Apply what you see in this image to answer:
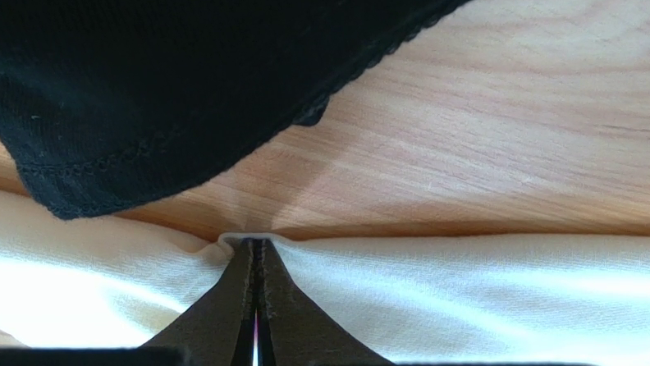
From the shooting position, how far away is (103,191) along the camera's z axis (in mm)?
60

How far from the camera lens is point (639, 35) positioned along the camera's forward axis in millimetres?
82

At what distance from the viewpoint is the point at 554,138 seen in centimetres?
10.4

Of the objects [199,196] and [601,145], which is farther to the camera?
[199,196]

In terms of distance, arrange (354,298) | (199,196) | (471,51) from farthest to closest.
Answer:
(354,298), (199,196), (471,51)

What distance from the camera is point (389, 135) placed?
0.10 meters

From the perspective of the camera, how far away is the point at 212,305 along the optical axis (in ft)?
0.31

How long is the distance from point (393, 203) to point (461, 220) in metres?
0.02

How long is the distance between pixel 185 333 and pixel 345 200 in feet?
0.18

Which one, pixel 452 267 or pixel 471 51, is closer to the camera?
pixel 471 51

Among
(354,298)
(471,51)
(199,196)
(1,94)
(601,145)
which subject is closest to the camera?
(1,94)

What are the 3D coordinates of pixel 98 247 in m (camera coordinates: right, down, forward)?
(-0.059, 0.017, 0.132)

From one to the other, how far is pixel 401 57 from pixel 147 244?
3.36 inches

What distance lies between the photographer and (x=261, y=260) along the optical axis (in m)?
0.13

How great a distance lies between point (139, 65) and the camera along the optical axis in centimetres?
5.2

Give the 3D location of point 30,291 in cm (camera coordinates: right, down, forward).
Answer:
(-8.9, 3.3, 15.1)

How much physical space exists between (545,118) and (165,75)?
0.07 m

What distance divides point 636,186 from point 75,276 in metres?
0.14

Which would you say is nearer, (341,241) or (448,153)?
(448,153)

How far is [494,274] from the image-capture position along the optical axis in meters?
0.14

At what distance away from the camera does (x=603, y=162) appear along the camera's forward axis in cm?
11.0

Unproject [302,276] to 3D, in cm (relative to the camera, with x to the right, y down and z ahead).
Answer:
(-0.7, 2.6, 14.8)

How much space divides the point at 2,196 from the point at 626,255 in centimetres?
15.3
